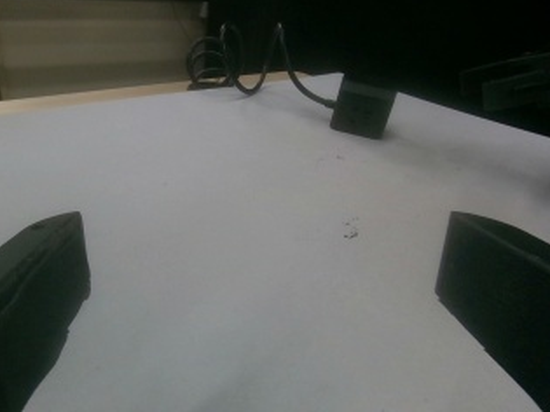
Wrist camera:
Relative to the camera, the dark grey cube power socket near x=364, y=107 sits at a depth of 41 centimetres.
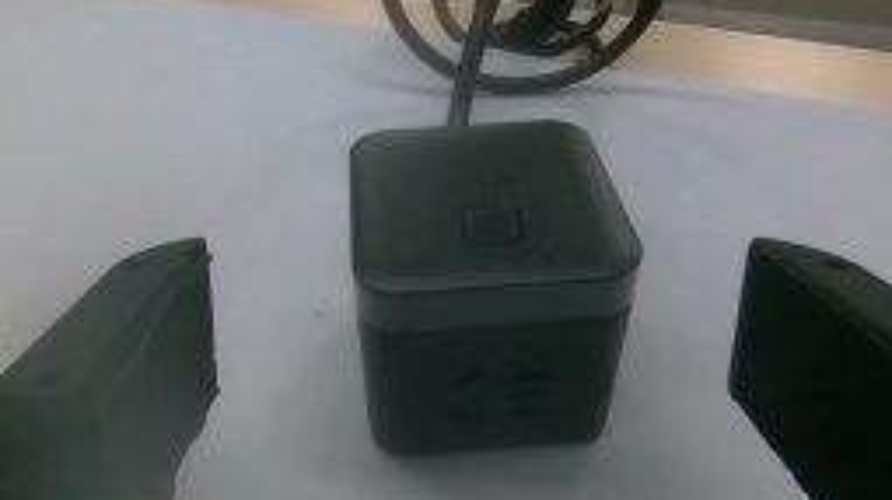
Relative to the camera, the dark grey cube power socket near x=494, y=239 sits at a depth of 16 centimetres.
